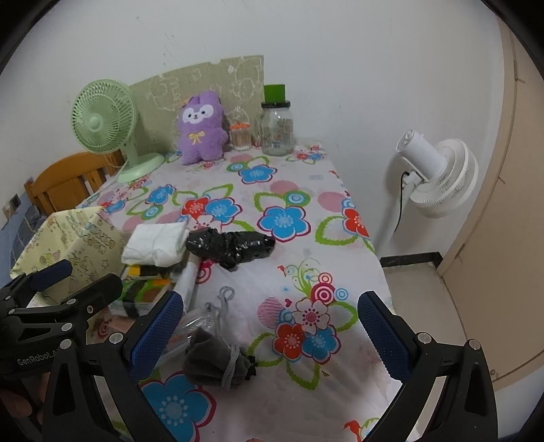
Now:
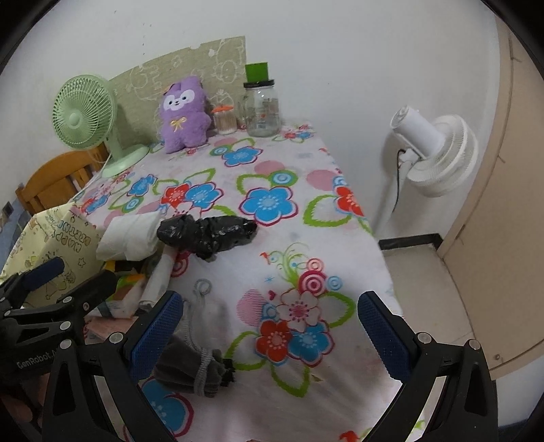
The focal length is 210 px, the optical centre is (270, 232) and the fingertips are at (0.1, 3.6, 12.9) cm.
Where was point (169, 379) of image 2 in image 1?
[200, 372]
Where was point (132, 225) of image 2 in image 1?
[159, 233]
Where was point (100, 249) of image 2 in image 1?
[126, 253]
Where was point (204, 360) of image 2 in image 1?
[233, 355]
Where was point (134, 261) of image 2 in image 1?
[161, 267]
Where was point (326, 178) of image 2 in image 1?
[336, 200]
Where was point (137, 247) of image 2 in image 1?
[167, 254]
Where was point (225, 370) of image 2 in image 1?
[250, 364]
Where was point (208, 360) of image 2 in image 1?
[236, 355]
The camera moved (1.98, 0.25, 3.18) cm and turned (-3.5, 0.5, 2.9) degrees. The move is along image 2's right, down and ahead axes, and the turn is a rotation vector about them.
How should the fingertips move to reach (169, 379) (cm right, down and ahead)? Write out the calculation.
Match in image 1: (200, 372)
Lens distortion: too large to triangulate
Depth ≈ 11.0 cm
Right of the camera ≈ -7.2 cm
Down from the camera ≈ 10.5 cm
From the fingertips = (right, down, depth) - fingertips = (-7.2, 10.5, 11.0) - (0.1, 3.6, 12.9) = (-7.3, 6.9, -1.9) cm
Would the fingertips close on that exact spot? no
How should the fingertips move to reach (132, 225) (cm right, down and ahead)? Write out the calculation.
Match in image 1: (159, 233)
Lens distortion: too large to triangulate
Depth ≈ 21.0 cm
Right of the camera ≈ -16.4 cm
Down from the camera ≈ -0.9 cm
From the fingertips = (right, down, depth) - fingertips = (-16.4, -0.9, 21.0) - (0.1, 3.6, 12.9) = (-16.5, -4.5, 8.1) cm
Would the fingertips close on that exact spot? no
